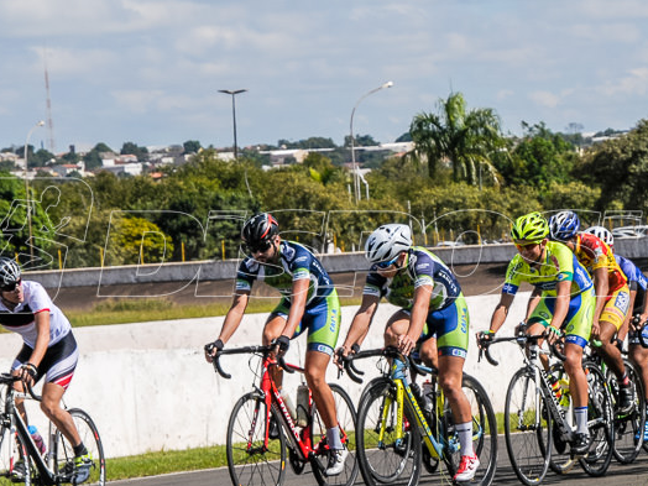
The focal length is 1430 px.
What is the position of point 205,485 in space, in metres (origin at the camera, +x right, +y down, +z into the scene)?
(-1.08, 2.23, 13.35)

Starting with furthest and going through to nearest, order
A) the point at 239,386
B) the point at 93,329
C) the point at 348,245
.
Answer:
the point at 348,245 → the point at 93,329 → the point at 239,386

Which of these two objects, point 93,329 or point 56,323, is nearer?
point 56,323

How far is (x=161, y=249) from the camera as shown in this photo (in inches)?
2299

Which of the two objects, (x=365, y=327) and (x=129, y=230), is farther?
(x=129, y=230)

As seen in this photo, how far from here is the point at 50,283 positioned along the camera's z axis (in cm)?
5270

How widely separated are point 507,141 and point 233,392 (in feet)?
188

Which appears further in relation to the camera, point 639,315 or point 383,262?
point 639,315

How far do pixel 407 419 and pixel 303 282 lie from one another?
1.28m

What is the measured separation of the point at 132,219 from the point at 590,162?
1052 inches

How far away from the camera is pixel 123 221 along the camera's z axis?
193 ft

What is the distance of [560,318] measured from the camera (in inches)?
440

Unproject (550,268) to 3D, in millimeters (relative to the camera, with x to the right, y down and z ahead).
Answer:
(1821, 210, 11408)

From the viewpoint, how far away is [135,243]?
191ft

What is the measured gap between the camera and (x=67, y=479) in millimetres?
10884

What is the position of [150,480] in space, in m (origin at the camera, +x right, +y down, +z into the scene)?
(-1.69, 2.32, 14.22)

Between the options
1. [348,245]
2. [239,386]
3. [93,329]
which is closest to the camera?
[239,386]

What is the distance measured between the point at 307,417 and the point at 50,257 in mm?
42990

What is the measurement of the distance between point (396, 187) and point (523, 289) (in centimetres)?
2885

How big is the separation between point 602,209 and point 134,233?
25.7 meters

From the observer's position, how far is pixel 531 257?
11253 mm

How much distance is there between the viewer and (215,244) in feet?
202

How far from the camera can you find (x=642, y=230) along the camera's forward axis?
66.9m
